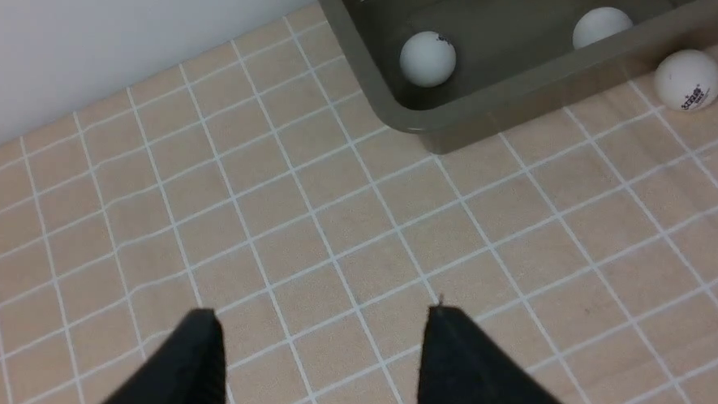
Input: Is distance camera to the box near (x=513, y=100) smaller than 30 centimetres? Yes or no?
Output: No.
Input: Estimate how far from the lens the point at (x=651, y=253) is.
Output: 46.7 centimetres.
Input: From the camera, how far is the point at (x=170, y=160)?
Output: 55.5 centimetres.
